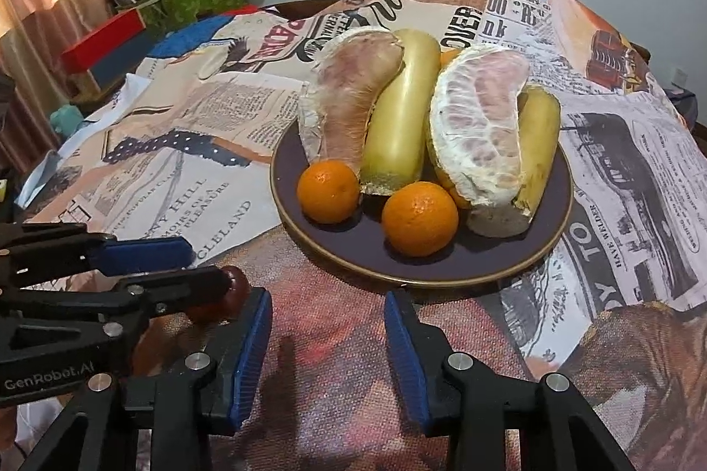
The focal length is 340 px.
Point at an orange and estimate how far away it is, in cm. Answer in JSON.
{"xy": [420, 216], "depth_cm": 14.4}
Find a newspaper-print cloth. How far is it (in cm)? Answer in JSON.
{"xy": [345, 470], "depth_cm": 10.4}
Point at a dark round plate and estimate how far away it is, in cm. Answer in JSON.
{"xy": [475, 260], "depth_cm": 15.2}
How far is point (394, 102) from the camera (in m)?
0.177
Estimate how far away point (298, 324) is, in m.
0.153
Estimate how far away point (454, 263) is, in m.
0.153
